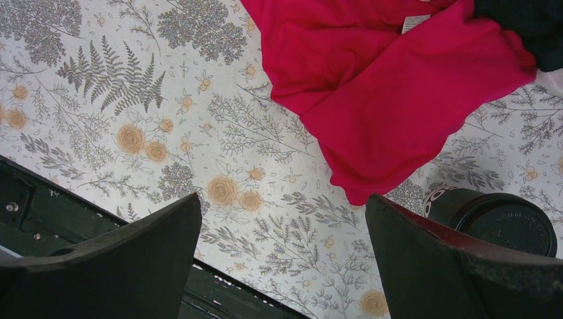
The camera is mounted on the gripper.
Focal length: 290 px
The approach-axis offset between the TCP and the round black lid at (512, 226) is 35 mm.
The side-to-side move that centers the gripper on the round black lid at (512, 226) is 201 mm right.
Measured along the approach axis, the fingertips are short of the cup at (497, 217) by 41 mm.
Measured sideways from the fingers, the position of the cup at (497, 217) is 187 mm right.
